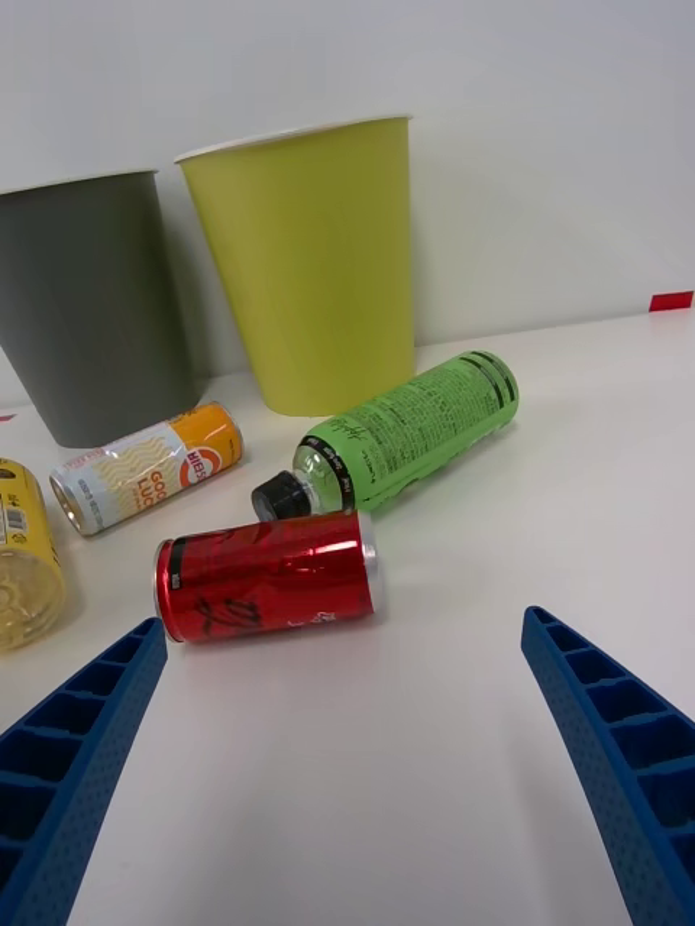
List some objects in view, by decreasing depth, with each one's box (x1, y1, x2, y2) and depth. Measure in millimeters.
1. dark gray trash bin: [0, 171, 198, 447], 499 mm
2. yellow green trash bin: [177, 116, 414, 415], 438 mm
3. orange and white can: [49, 402, 243, 535], 383 mm
4. green plastic bottle: [252, 352, 518, 521], 332 mm
5. red soda can: [153, 512, 381, 642], 258 mm

